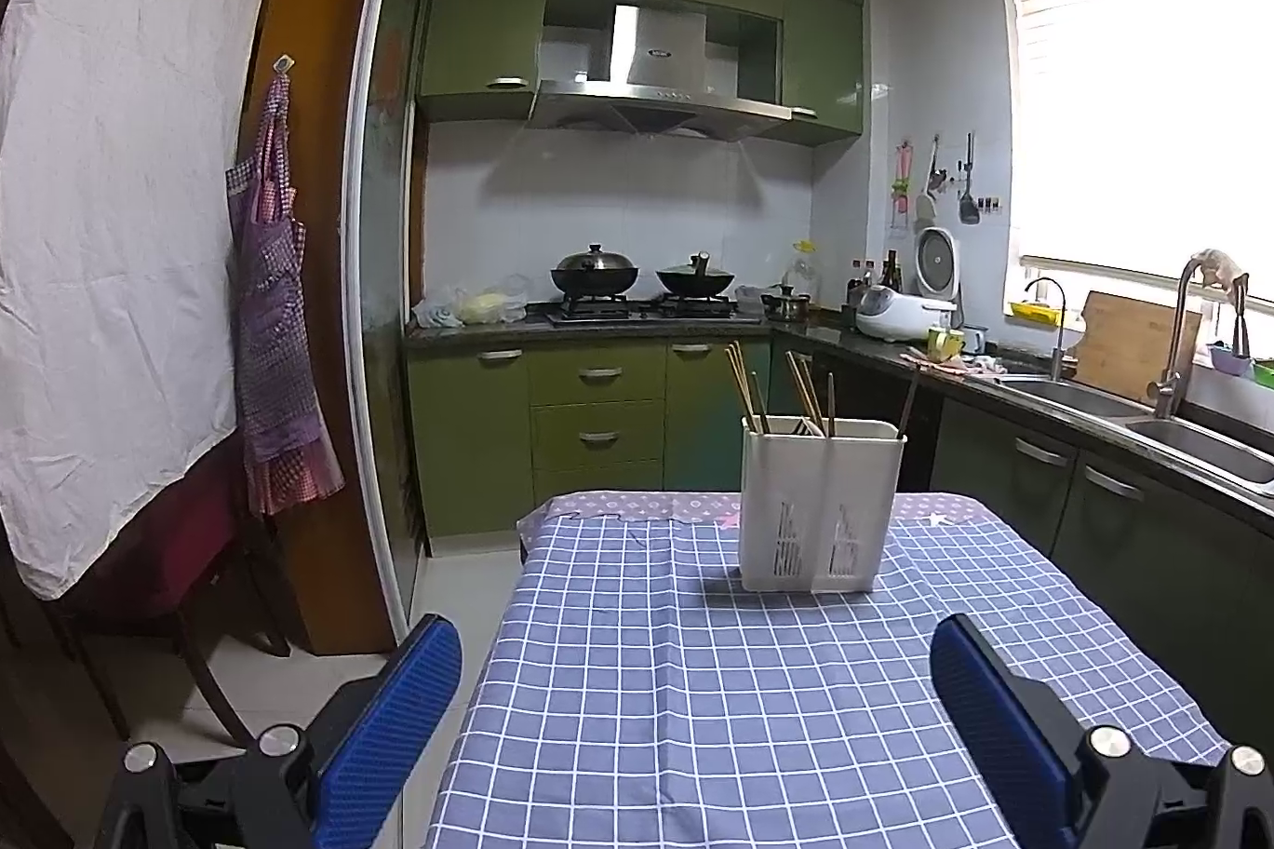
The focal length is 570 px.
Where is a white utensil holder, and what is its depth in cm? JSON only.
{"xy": [815, 497], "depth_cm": 50.5}
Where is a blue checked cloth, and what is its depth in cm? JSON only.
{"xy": [701, 791], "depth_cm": 31.5}
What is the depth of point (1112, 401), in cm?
115.9
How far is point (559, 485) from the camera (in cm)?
200.1
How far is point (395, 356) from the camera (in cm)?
161.0
